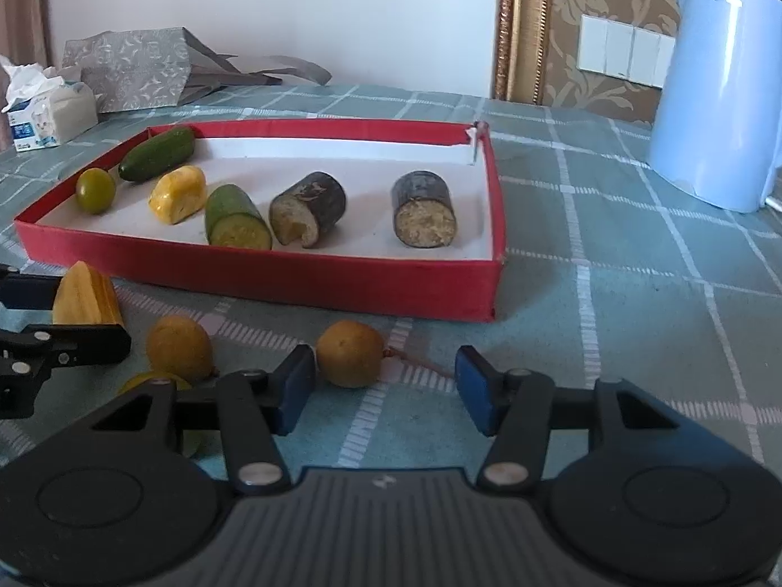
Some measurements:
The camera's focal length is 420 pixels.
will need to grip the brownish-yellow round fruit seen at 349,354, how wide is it ~2.9 centimetres
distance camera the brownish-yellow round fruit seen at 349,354 ~15.1 centimetres
